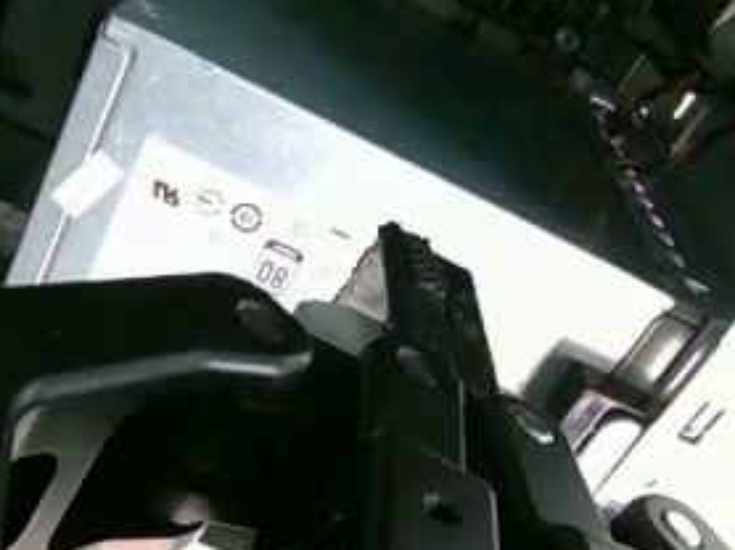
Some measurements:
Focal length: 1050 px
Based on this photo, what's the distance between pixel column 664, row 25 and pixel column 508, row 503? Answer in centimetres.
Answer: about 20.4 cm
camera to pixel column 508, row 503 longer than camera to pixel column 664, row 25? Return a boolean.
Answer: false
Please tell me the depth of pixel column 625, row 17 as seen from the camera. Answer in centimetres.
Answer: about 33.9 cm
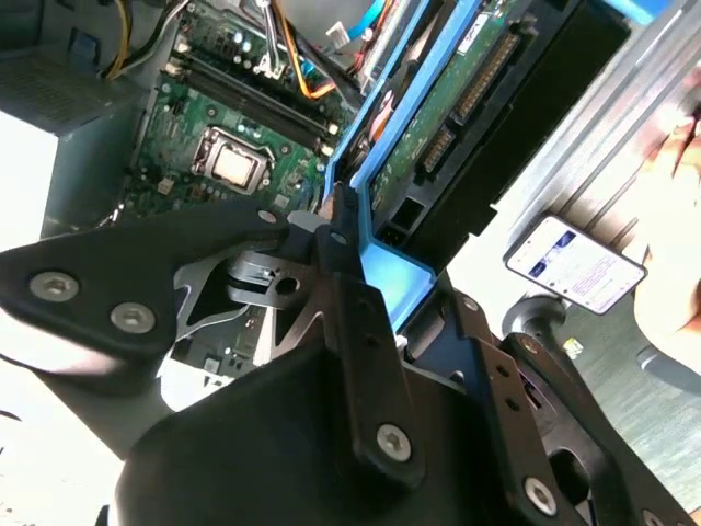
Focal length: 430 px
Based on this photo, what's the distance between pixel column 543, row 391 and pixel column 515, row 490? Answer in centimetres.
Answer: about 4.3 cm
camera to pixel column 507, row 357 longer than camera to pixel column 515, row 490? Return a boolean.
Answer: true
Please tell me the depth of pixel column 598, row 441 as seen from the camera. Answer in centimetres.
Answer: about 9.0 cm
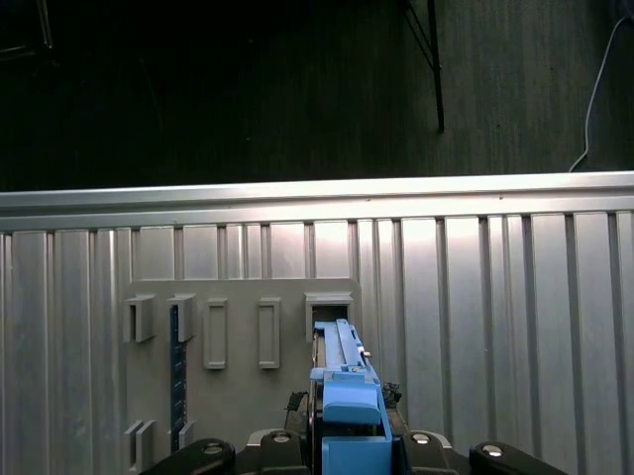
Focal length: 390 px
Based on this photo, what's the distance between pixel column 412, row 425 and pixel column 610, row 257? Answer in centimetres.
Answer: about 23.7 cm
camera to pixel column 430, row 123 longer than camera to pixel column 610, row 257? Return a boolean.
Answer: true
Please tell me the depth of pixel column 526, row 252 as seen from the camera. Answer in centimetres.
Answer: about 35.6 cm
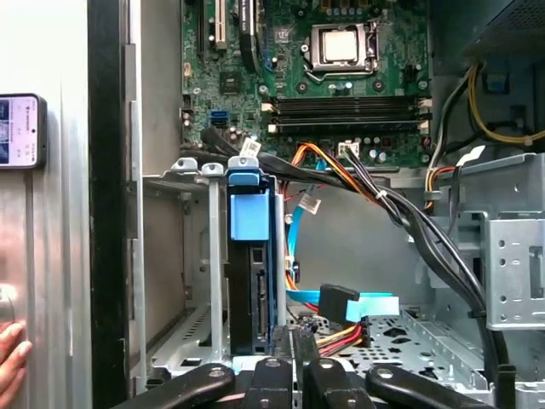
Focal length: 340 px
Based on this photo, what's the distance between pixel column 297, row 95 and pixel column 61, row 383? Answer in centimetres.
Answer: about 39.0 cm
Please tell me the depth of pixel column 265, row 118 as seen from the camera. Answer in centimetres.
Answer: about 33.2 cm
